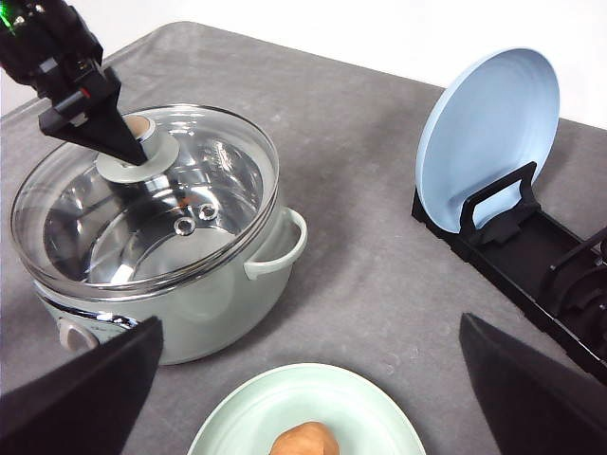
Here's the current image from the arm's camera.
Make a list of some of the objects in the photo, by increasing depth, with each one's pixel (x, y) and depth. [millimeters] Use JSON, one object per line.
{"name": "light green plate", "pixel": [363, 420], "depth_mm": 383}
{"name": "black dish rack", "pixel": [557, 277], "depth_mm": 455}
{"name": "light blue plate", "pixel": [500, 116], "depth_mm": 478}
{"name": "gray pot", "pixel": [199, 237], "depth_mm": 520}

